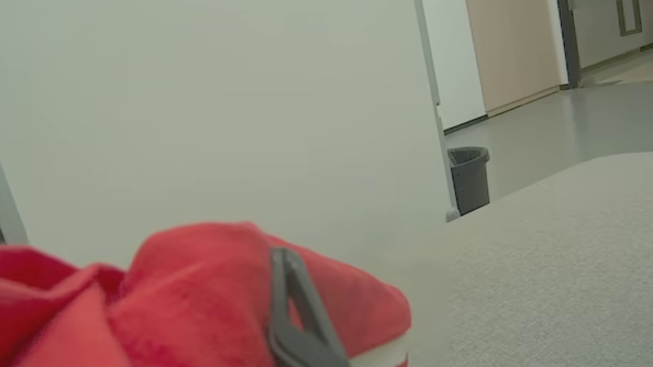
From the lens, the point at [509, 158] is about 264.0cm away.
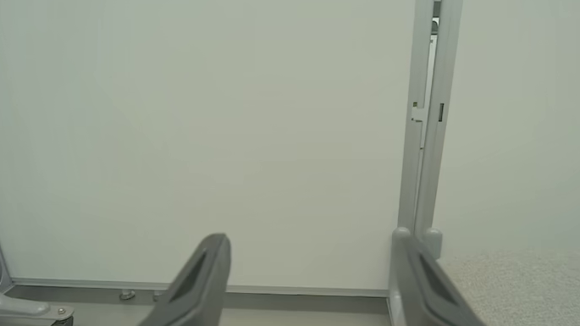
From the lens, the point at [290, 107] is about 84.6cm away.
